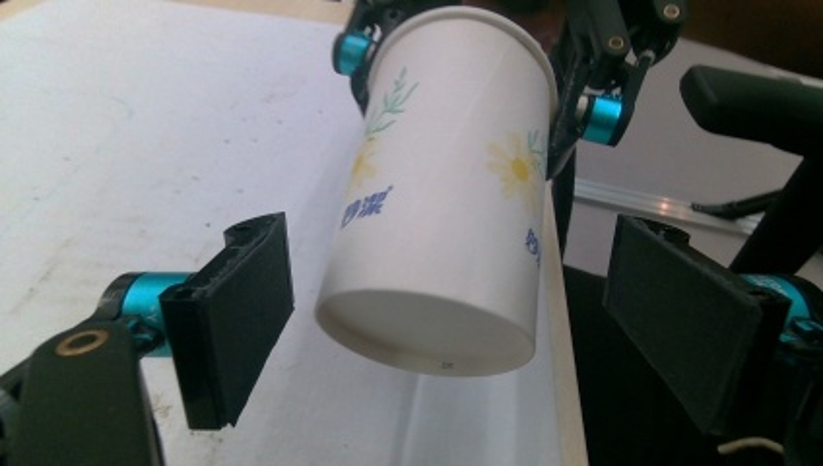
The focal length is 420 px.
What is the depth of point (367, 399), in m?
0.185
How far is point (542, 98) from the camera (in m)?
0.134
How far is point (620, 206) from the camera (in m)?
1.141
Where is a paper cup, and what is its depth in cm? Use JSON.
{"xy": [427, 305], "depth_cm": 9.8}
